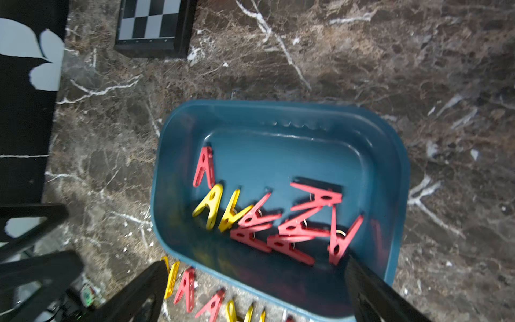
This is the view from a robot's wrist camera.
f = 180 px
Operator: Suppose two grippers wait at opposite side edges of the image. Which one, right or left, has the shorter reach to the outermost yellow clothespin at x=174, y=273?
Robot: left
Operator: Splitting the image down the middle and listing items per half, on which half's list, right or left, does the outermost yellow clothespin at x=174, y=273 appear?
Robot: left
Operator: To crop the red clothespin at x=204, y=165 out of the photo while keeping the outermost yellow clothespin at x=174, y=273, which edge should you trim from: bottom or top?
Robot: top
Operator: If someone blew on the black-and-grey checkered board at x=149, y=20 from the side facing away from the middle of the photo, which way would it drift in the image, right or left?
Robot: right
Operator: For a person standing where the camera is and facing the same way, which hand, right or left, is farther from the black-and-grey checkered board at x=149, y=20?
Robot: right
